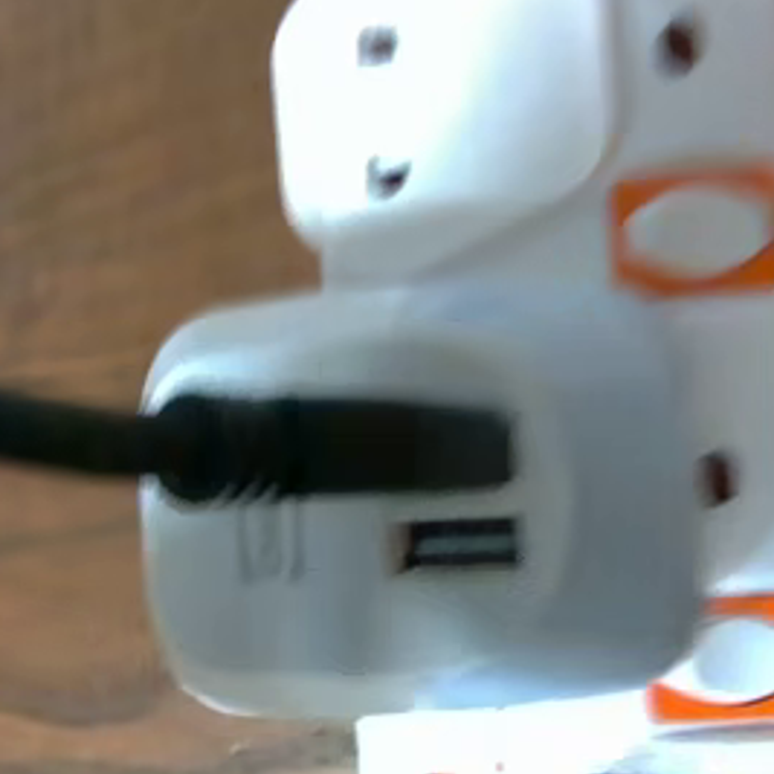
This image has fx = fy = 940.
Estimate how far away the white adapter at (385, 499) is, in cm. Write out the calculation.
True span ≈ 6.4 cm
Edges: (142, 519), (691, 475)
Span in pixels = sqrt((691 - 142)^2 + (519 - 475)^2) = 551 px
Distance = focal length * true span / span in pixels = 940 * 6.4 / 551 = 10.9 cm
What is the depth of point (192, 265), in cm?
18.0
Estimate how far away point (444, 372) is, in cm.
9.3
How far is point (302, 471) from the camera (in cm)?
6.7
